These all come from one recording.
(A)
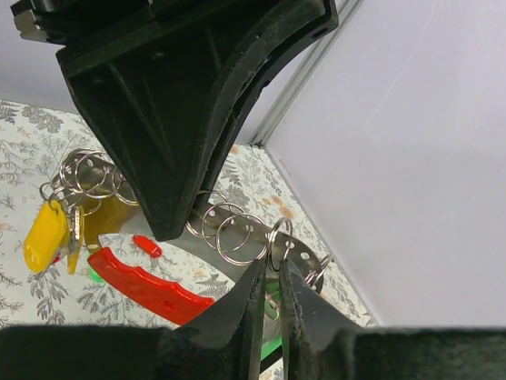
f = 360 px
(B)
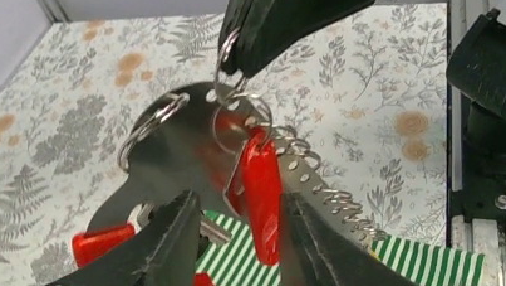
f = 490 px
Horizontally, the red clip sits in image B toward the left.
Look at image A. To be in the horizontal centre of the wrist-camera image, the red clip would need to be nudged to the right.
